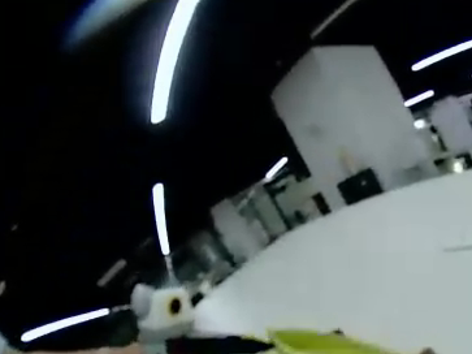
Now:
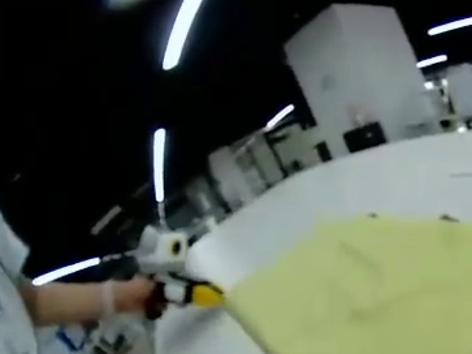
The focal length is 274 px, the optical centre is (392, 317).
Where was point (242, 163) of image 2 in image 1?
[245, 214]
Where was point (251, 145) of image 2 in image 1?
[252, 196]
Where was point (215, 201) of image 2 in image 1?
[220, 253]
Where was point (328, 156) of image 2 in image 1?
[326, 208]
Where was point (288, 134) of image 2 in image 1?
[286, 185]
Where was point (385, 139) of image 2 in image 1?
[380, 187]
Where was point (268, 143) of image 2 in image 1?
[269, 194]
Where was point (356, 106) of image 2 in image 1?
[348, 153]
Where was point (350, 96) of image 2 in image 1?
[341, 144]
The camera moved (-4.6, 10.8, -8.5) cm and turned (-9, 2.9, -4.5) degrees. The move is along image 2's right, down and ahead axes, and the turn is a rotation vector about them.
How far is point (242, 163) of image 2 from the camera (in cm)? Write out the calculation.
Same point in image 1: (245, 214)
Lens distortion: too large to triangulate
Depth by eye ≈ 442.4 cm
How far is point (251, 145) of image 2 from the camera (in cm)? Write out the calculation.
Same point in image 1: (252, 196)
Lens distortion: too large to triangulate
Depth by eye ≈ 433.0 cm
